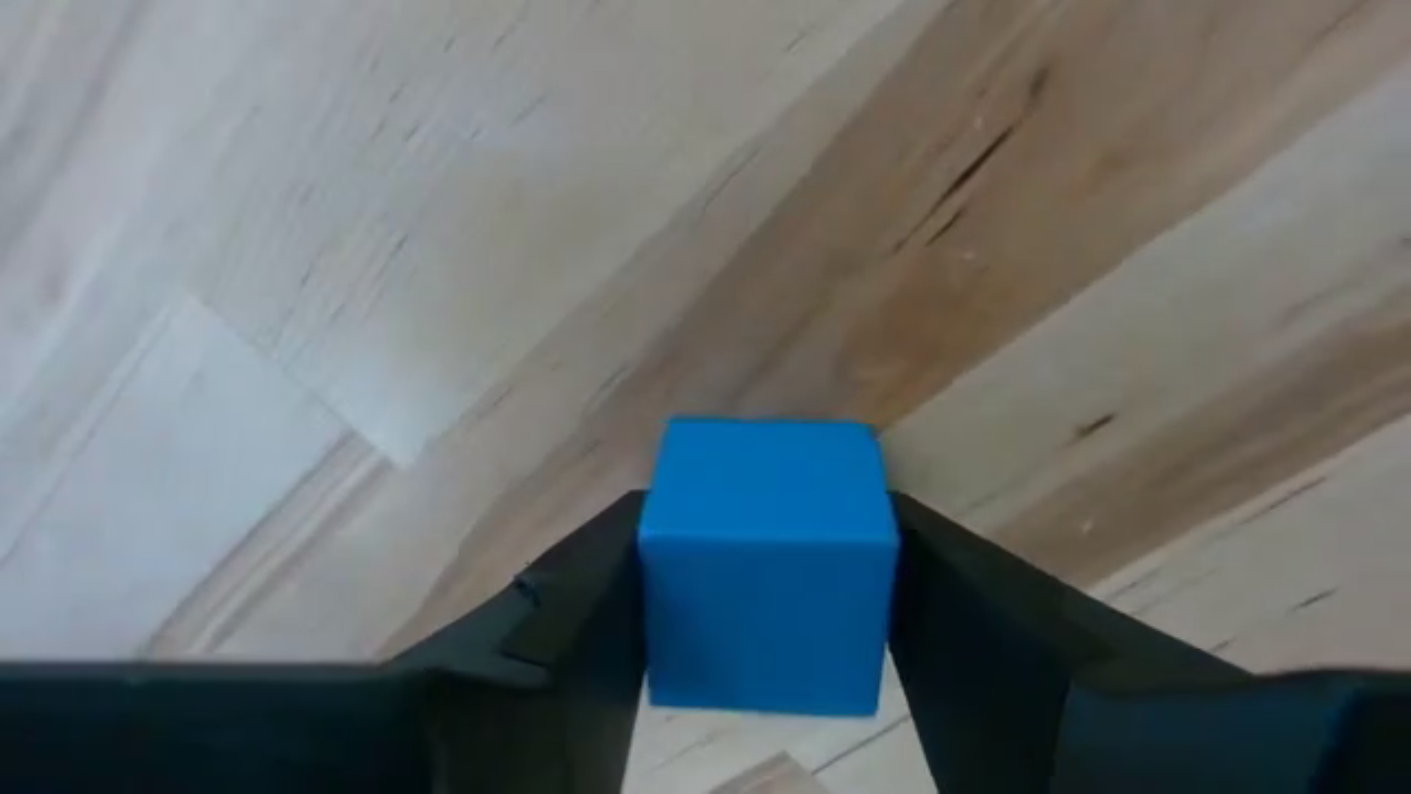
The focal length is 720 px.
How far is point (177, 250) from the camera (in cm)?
10.6
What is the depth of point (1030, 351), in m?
0.101
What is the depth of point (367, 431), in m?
0.117
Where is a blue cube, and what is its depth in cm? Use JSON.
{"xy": [768, 561], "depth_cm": 8.5}
